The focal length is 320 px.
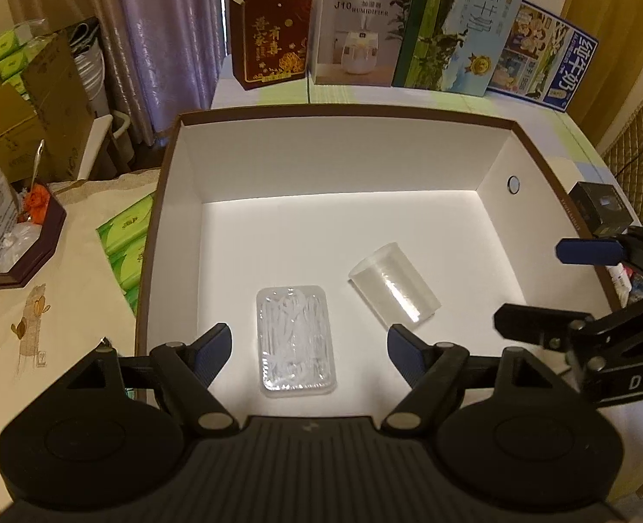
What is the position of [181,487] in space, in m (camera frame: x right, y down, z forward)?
(-0.023, 0.038, 0.040)

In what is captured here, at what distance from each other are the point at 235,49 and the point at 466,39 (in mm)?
377

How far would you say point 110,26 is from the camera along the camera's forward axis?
2.703 ft

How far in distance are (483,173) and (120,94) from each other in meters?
1.510

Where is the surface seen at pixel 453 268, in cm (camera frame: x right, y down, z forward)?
(13.8, 0.8, 31.6)

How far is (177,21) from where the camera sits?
97.9cm

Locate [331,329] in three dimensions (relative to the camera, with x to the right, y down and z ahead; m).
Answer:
(0.009, 0.058, 0.273)

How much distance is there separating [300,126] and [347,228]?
115 millimetres

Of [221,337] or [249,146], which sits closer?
[221,337]

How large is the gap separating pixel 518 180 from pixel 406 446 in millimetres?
334

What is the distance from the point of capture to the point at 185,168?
0.827ft

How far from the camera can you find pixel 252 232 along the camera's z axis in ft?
1.028

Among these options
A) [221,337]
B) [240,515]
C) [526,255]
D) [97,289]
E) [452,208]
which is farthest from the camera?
[97,289]

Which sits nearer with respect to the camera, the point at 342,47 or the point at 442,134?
the point at 442,134

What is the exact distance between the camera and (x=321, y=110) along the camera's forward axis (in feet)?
0.822

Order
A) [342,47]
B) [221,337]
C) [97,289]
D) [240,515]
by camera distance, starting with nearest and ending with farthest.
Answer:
[240,515] < [221,337] < [342,47] < [97,289]

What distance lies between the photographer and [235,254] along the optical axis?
300 millimetres

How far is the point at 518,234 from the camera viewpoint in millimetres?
307

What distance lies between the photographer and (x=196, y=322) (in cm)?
25.7

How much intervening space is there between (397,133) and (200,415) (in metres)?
0.284

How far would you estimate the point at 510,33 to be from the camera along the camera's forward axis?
0.412 meters

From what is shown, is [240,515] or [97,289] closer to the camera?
[240,515]

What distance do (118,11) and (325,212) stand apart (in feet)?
4.365
